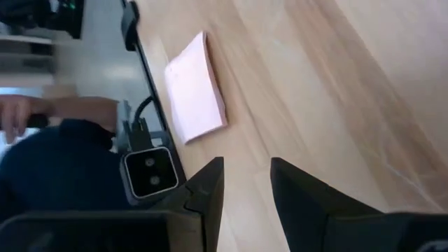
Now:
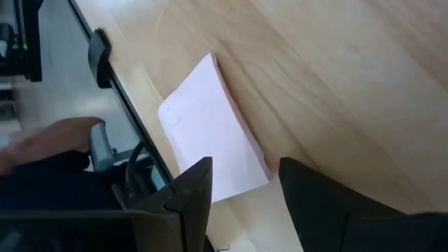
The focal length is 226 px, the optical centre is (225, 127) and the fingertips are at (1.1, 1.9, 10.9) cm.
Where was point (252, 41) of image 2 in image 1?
[227, 26]
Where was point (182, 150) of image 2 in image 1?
[175, 101]
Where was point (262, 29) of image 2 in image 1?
[234, 18]
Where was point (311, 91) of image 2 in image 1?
[255, 65]
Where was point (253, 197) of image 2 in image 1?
[217, 139]
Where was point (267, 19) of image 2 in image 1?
[238, 12]
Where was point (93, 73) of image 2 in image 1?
[123, 36]
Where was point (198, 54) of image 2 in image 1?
[195, 30]
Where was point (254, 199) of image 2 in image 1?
[216, 140]
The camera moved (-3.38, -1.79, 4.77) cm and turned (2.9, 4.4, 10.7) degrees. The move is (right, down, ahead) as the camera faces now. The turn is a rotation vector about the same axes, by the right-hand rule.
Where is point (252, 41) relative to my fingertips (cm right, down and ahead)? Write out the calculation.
In image 1: (227, 26)
Lens distortion: small
Without the rotation = (227, 26) rotated by (-2.9, -4.4, -10.7) degrees = (192, 42)
Parallax in x = 192 - 252 = -60 px
Pixels from centre = 192 - 225 = -33 px
Depth = (focal length · move right - pixels from centre · move ahead) / parallax = (226 · (-3.38) - (-33) · 4.77) / (-60) = (-763.88 - (-157.41)) / (-60) = -606.47 / (-60) = 10.1 cm
Right of the camera = (x - centre x) · depth / focal length = (252 - 225) · 10.1 / 226 = 1.2 cm
Down from the camera = (y - centre y) · depth / focal length = (41 - 127) · 10.1 / 226 = -3.8 cm
From the fingertips = (right, down, depth) - fingertips = (1.2, -3.8, 10.1) - (1.1, 1.9, 10.9) = (0.1, -5.7, -0.8) cm
Is that point where the fingertips would close? no
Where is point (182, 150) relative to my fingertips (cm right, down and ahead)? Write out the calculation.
In image 1: (175, 101)
Lens distortion: small
Without the rotation = (175, 101) rotated by (-2.9, -4.4, -10.7) degrees = (154, 124)
Parallax in x = 154 - 182 = -28 px
Pixels from centre = 154 - 225 = -71 px
Depth = (focal length · move right - pixels from centre · move ahead) / parallax = (226 · (-3.38) - (-71) · 4.77) / (-28) = (-763.88 - (-338.67)) / (-28) = -425.21 / (-28) = 15.2 cm
Right of the camera = (x - centre x) · depth / focal length = (182 - 225) · 15.2 / 226 = -2.9 cm
Down from the camera = (y - centre y) · depth / focal length = (150 - 127) · 15.2 / 226 = 1.5 cm
From the fingertips = (right, down, depth) - fingertips = (-2.9, 1.5, 15.2) - (1.1, 1.9, 10.9) = (-4.0, -0.4, 4.3) cm
Is that point where the fingertips would close? no
